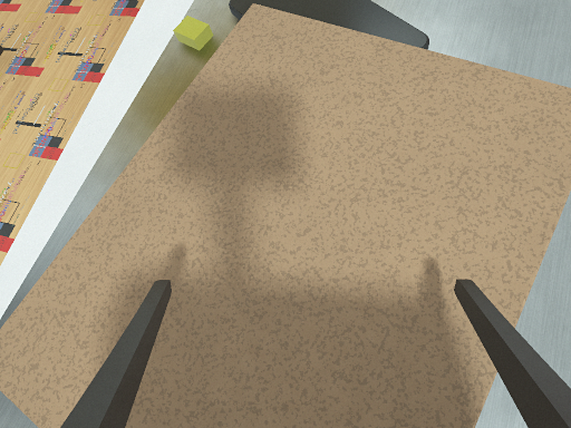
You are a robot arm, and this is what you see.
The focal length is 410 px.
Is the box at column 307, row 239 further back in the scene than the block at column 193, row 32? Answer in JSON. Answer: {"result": false}
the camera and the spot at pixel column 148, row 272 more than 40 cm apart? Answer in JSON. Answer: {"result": false}
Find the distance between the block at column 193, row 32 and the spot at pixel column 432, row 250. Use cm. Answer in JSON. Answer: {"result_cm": 25.9}
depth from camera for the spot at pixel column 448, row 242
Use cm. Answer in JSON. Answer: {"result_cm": 15.2}
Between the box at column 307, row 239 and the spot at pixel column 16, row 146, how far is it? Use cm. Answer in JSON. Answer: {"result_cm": 134.9}
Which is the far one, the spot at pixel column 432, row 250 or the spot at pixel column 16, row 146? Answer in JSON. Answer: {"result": "spot at pixel column 16, row 146"}
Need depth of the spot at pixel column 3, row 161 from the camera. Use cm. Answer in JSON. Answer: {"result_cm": 120.1}
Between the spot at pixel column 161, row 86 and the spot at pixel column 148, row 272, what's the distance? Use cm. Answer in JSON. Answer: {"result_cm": 19.3}
